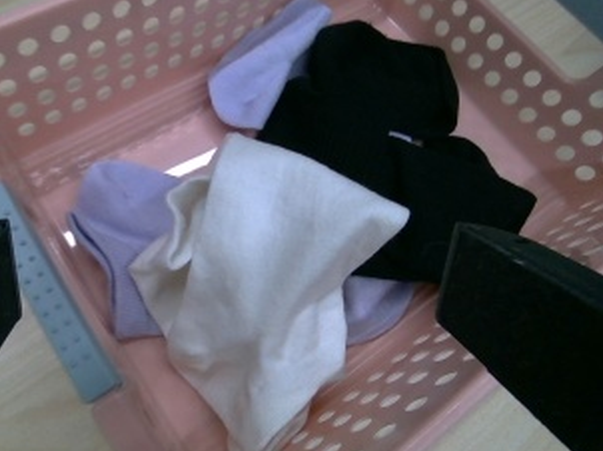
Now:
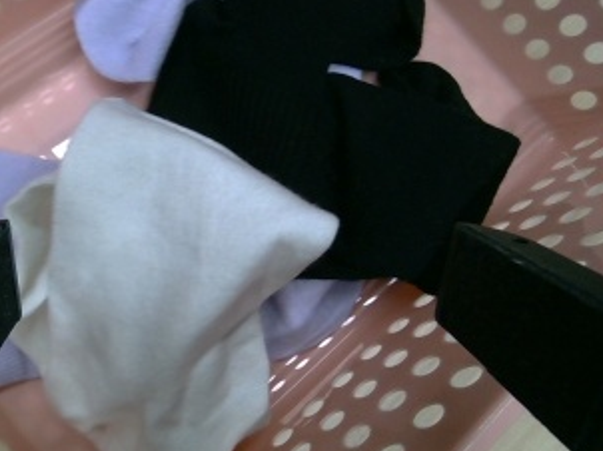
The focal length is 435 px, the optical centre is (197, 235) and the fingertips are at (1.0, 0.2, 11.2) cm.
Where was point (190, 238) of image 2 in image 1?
[306, 217]
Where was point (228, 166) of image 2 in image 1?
[334, 173]
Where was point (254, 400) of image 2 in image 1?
[335, 354]
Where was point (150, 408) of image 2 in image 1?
[265, 341]
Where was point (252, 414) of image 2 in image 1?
[333, 365]
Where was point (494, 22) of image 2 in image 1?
[511, 113]
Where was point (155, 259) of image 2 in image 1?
[278, 232]
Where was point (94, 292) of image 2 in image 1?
[232, 252]
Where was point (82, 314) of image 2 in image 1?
[220, 269]
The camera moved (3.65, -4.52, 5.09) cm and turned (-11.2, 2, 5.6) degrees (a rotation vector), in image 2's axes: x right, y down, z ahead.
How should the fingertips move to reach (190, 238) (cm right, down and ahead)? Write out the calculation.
In image 1: (306, 217)
Lens distortion: small
Corrected for the turn = (306, 217) rotated by (11.2, -2, -5.6) degrees = (286, 120)
Parallax in y = 120 - 238 = -118 px
Pixels from centre = 120 - 235 = -115 px
Depth = (focal length * move down - pixels from centre * move ahead) / parallax = (435 * (-4.52) - (-115) * 5.09) / (-118) = (-1966.2 - (-585.35)) / (-118) = -1380.85 / (-118) = 11.7 cm
Right of the camera = (x - centre x) * depth / focal length = (190 - 197) * 11.7 / 435 = -0.2 cm
Down from the camera = (y - centre y) * depth / focal length = (238 - 235) * 11.7 / 435 = 0.1 cm
From the fingertips = (right, down, depth) - fingertips = (-0.2, 0.1, 11.7) - (1.0, 0.2, 11.2) = (-1.2, -0.1, 0.5) cm
Between the fingers? maybe
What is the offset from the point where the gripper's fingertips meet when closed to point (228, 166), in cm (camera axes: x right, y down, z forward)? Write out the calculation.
In image 1: (334, 173)
Lens distortion: small
Corrected for the turn = (334, 173) rotated by (11.2, -2, -5.6) degrees = (313, 71)
Parallax in y = 71 - 166 = -95 px
Pixels from centre = 71 - 235 = -164 px
Depth = (focal length * move down - pixels from centre * move ahead) / parallax = (435 * (-4.52) - (-164) * 5.09) / (-95) = (-1966.2 - (-834.76)) / (-95) = -1131.44 / (-95) = 11.9 cm
Right of the camera = (x - centre x) * depth / focal length = (228 - 197) * 11.9 / 435 = 0.8 cm
Down from the camera = (y - centre y) * depth / focal length = (166 - 235) * 11.9 / 435 = -1.9 cm
From the fingertips = (right, down, depth) - fingertips = (0.8, -1.9, 11.9) - (1.0, 0.2, 11.2) = (-0.2, -2.1, 0.7) cm
Between the fingers? maybe
